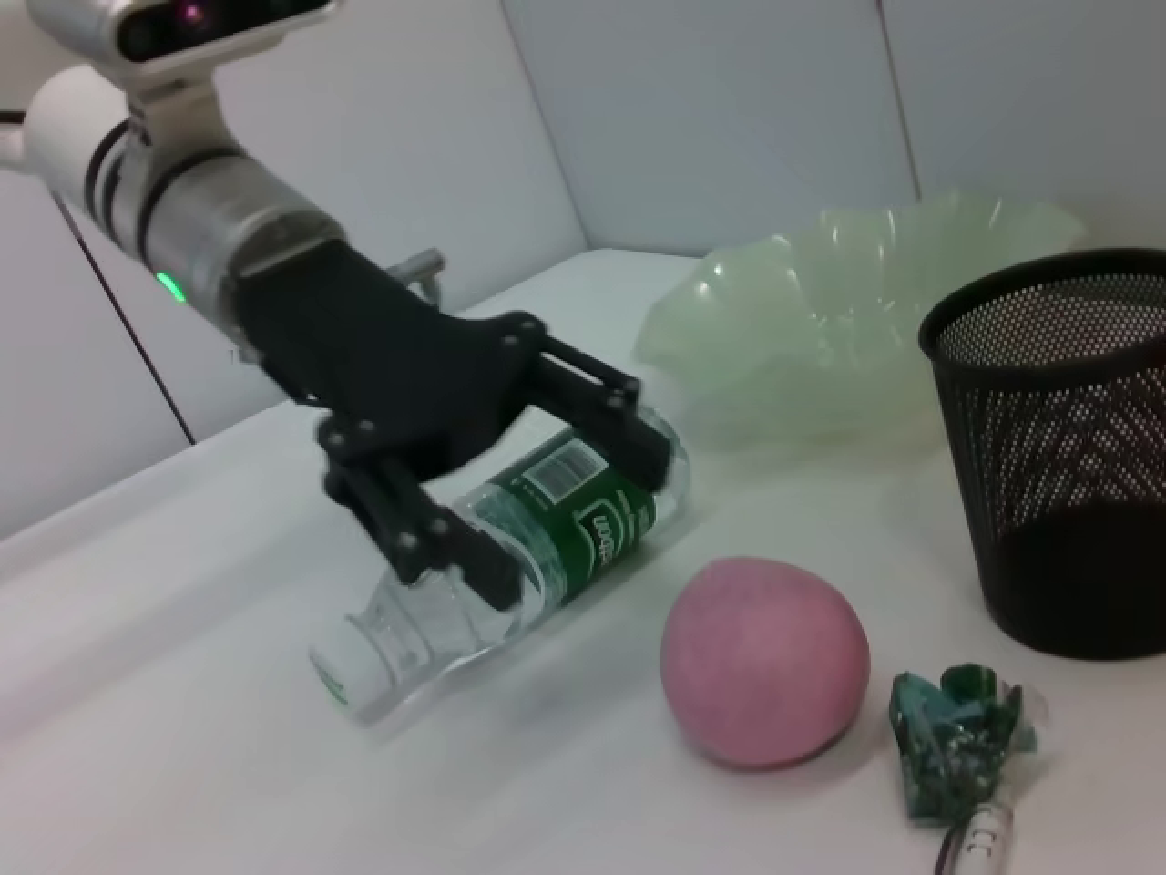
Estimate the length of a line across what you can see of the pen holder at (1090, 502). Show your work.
Actual size ≈ 12.5 cm
Edge pixels: (1043, 261), (1043, 649)
Size in the image = 649 − 261 = 388 px
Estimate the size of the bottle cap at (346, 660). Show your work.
Actual size ≈ 3.4 cm
Edge pixels: (326, 630), (374, 703)
Size in the image = √((374 − 326)² + (703 − 630)²) = 87 px
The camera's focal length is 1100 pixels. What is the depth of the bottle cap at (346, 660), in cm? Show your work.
Distance = focal length × actual size ÷ size in the image = 1100 × 3.4 ÷ 87 = 43.0 cm
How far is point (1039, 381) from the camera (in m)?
0.302
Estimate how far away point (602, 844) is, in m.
0.345
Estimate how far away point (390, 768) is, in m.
0.415
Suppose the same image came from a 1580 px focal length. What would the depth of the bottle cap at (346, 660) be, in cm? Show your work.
Distance = focal length × actual size ÷ size in the image = 1580 × 3.4 ÷ 87 = 61.7 cm
